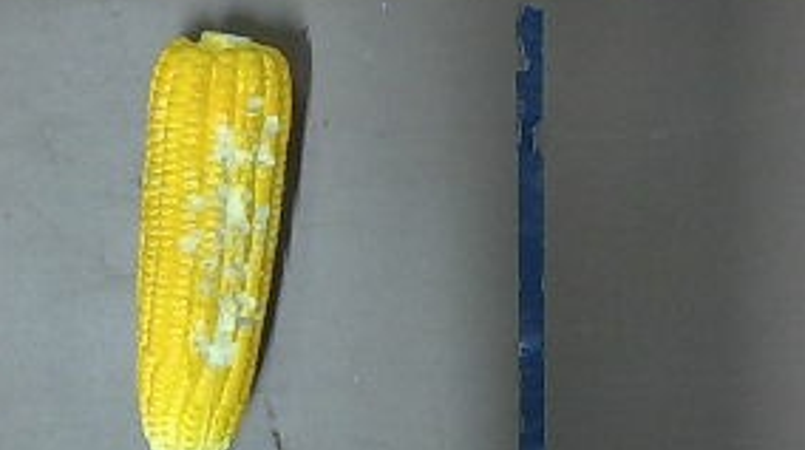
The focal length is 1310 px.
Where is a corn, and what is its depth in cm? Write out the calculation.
Position in the image: (216, 140)
Endpoints: (141, 267), (271, 277)
Apparent span = √((271 − 141)² + (277 − 267)²) = 130 px
Real span ≈ 4.7 cm
Distance from the camera = focal length × real span / apparent span = 1310 × 4.7 / 130 = 47.4 cm
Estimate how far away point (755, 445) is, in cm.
53.2
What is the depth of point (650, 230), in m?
0.515
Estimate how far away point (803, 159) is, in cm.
51.0
